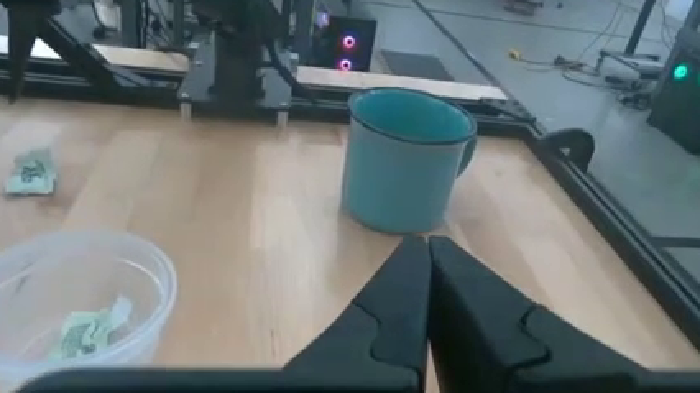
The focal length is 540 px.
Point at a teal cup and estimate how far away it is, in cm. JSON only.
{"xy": [393, 155], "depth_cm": 42.4}
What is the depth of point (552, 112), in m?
3.322
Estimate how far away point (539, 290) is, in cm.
43.3
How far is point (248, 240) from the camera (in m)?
0.428
